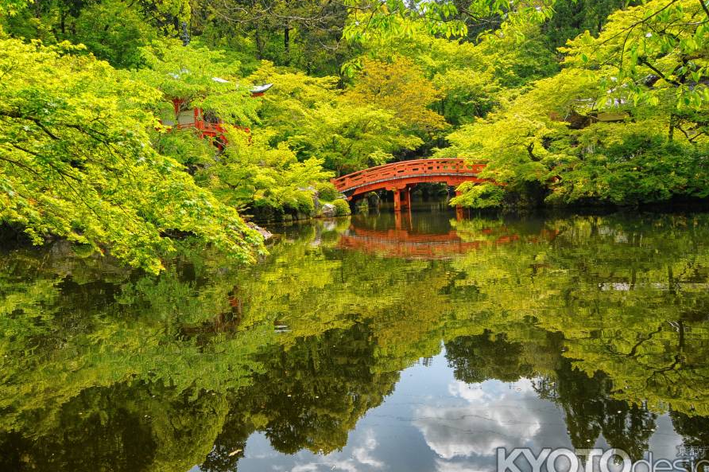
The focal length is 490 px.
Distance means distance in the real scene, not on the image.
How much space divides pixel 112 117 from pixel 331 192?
64.8 ft

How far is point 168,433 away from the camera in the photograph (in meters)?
3.14

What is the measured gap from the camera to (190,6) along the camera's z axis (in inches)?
979

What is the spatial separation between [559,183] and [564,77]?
428 cm

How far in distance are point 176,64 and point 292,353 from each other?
44.0ft

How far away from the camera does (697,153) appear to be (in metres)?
15.7

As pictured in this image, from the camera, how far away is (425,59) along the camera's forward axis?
95.3 feet

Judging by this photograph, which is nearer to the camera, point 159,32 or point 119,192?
point 119,192

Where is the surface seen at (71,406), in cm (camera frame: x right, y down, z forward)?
(-202, 122, 354)

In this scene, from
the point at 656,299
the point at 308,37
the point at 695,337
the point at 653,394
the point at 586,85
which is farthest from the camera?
the point at 308,37

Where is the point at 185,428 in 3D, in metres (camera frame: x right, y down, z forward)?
(-1.09, 1.24, 3.19)

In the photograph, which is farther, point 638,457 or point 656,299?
point 656,299

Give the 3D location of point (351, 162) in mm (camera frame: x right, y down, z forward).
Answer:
(-142, -3771, 25530)

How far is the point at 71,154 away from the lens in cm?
413

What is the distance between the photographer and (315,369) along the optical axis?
403 centimetres

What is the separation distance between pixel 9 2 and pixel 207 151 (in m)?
10.1

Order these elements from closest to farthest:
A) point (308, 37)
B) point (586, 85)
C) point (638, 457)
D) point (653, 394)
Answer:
1. point (638, 457)
2. point (653, 394)
3. point (586, 85)
4. point (308, 37)

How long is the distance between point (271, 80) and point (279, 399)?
22.2 m

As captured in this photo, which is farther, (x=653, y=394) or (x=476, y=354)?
(x=476, y=354)

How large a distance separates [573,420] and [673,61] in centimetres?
1419

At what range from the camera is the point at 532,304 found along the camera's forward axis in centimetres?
558

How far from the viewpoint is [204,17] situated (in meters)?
28.6

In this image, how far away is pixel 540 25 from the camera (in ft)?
111
